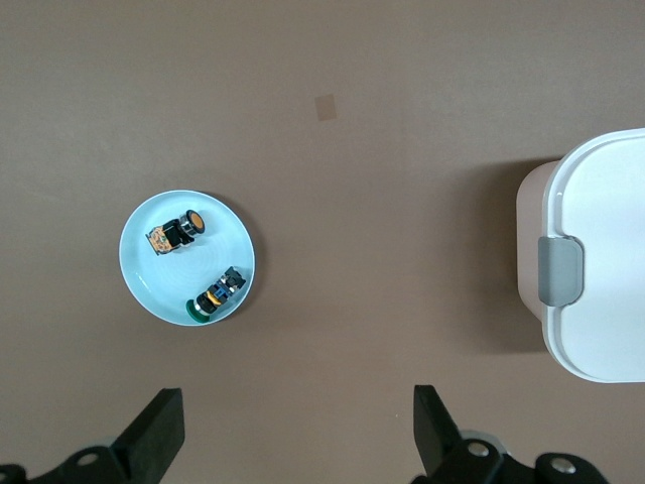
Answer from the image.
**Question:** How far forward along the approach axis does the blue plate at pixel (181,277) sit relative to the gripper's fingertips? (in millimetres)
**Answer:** 380

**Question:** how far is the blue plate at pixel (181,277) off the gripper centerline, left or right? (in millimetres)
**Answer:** 191 left

